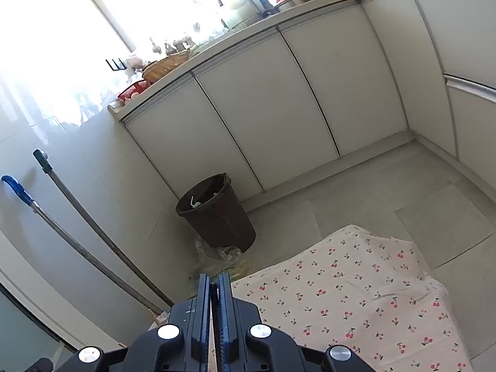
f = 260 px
In a selfie-style mirrored version of this photo, is the cherry-print cloth at (357, 290) on the right side?
No
Ignoring the half of the frame that the part of the cherry-print cloth at (357, 290) is missing from, which half remains to look at, right or left?
Right
